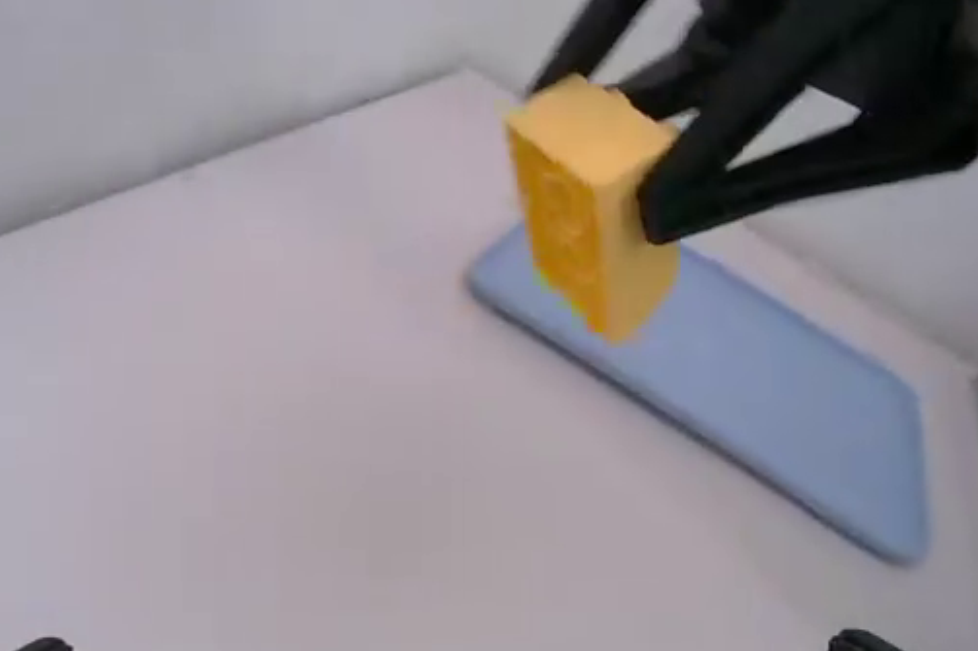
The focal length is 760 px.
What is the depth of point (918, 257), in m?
0.797
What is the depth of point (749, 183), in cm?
14.4
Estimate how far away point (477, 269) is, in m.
0.571
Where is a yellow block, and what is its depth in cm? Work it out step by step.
Position in the image: (584, 146)
Edges: (579, 77), (633, 329)
Apparent size = √((633 − 579)² + (329 − 77)²) = 258 px
Real size ≈ 5.2 cm
Depth = focal length × real size ÷ apparent size = 760 × 5.2 ÷ 258 = 15.3 cm
